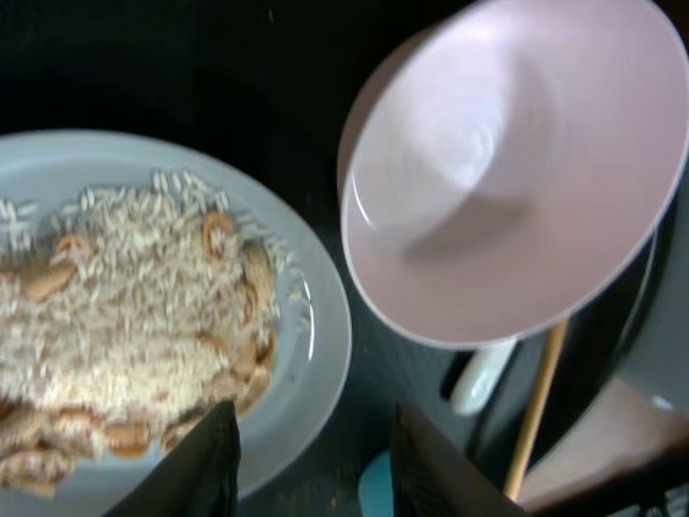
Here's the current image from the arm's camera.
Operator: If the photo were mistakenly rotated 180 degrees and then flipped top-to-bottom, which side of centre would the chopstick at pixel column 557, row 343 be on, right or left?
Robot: left
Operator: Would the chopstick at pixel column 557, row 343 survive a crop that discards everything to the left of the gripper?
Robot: yes
